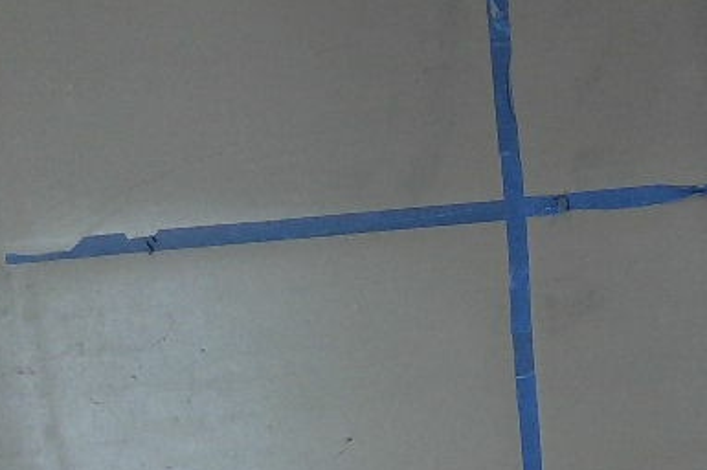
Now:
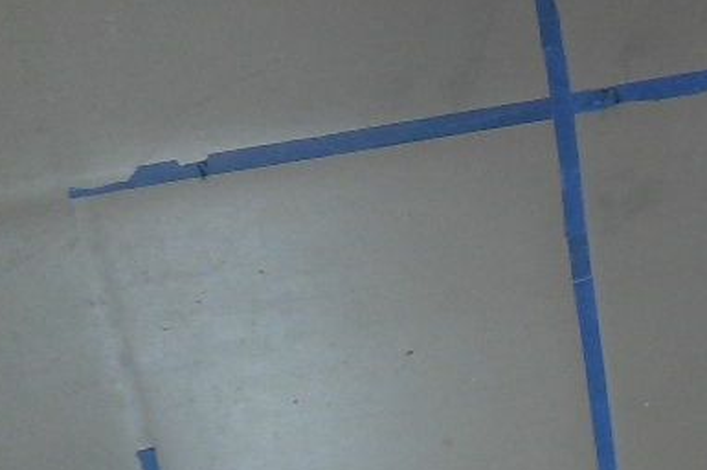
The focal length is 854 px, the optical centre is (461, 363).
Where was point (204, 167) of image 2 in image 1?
[153, 243]
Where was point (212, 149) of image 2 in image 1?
[162, 225]
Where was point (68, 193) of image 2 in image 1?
[6, 259]
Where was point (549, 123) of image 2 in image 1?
[502, 224]
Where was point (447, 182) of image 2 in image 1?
[397, 274]
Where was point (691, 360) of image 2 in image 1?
[626, 461]
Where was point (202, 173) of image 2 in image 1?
[150, 248]
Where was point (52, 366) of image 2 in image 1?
out of view
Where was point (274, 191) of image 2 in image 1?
[222, 271]
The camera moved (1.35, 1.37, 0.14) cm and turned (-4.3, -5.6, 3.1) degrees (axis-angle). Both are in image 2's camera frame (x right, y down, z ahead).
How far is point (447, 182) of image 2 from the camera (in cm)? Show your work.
In image 1: (397, 274)
Lens distortion: small
Without the rotation = (397, 274) rotated by (4.3, 5.6, -3.1) degrees = (474, 210)
Disparity in y = 210 - 182 = 28 px
Pixels from centre = 210 - 363 = -153 px
Depth = (focal length * move down - pixels from centre * move ahead) / disparity = (854 * 1.37 - (-153) * 0.14) / 28 = (1169.98 - (-21.42)) / 28 = 1191.4 / 28 = 42.6 cm
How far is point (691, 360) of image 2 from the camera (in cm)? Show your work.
In image 1: (626, 461)
Lens distortion: small
Without the rotation = (626, 461) rotated by (4.3, 5.6, -3.1) degrees = (717, 387)
Disparity in y = 387 - 360 = 27 px
Pixels from centre = 387 - 363 = 24 px
Depth = (focal length * move down - pixels from centre * move ahead) / disparity = (854 * 1.37 - 24 * 0.14) / 27 = (1169.98 - 3.36) / 27 = 1166.62 / 27 = 43.2 cm
